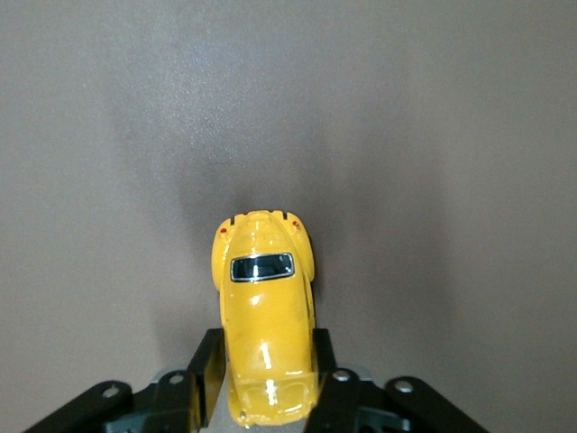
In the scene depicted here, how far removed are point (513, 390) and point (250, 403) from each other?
0.508ft

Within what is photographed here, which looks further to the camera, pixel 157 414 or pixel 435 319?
pixel 435 319

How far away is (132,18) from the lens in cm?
15.8

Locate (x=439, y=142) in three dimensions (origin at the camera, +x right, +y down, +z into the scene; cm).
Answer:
(7.5, -3.8, 17.5)

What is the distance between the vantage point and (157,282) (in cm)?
17.4

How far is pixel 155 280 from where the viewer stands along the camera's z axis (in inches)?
6.85

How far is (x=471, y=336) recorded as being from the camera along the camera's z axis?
0.19 metres

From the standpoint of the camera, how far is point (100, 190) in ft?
0.55

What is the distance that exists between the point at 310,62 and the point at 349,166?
0.05 meters

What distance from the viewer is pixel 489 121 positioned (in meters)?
0.17

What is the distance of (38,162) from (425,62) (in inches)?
7.53

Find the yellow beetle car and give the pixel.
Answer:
(267,316)

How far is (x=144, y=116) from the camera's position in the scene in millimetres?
164

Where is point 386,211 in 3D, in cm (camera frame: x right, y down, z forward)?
(4.9, -0.3, 17.7)

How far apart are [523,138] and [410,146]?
0.196ft

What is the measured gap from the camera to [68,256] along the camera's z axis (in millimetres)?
170

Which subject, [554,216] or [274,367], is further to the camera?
[554,216]

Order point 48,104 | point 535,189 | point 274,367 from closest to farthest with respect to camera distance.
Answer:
point 274,367
point 48,104
point 535,189
